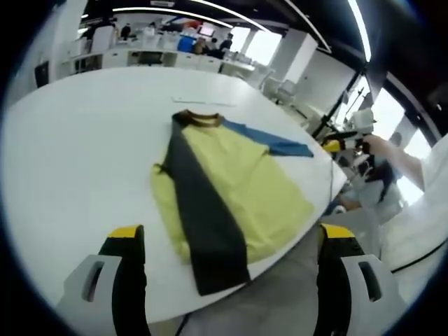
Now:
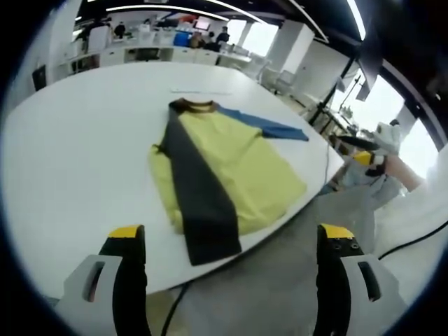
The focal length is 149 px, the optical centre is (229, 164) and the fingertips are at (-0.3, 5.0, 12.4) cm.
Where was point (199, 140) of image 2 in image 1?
[205, 158]
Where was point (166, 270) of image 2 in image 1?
[173, 300]
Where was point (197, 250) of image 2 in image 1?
[205, 281]
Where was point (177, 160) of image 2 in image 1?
[181, 182]
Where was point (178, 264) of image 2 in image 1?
[186, 294]
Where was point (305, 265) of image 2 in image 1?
[310, 286]
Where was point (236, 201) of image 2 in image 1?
[245, 229]
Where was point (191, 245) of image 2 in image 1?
[199, 276]
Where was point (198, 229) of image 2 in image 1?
[206, 261]
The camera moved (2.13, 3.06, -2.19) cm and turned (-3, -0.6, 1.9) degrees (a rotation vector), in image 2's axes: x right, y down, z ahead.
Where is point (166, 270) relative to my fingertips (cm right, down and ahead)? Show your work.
In image 1: (173, 300)
Lens distortion: too large to triangulate
Depth ≈ 16.1 cm
Right of the camera ≈ -9.2 cm
Down from the camera ≈ 15.5 cm
Offset = (right, down, depth) - fingertips = (-9.2, 15.5, 16.1) - (-0.3, 5.0, 12.4) = (-8.9, 10.5, 3.7) cm
Would closing now pinch that exact spot? no
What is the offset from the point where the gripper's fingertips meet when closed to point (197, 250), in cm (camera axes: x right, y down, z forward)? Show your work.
In image 1: (205, 281)
Lens distortion: too large to triangulate
Depth ≈ 19.4 cm
Right of the camera ≈ -4.9 cm
Down from the camera ≈ 13.1 cm
Offset = (right, down, depth) - fingertips = (-4.9, 13.1, 19.4) - (-0.3, 5.0, 12.4) = (-4.6, 8.1, 7.0) cm
Would closing now pinch that exact spot? no
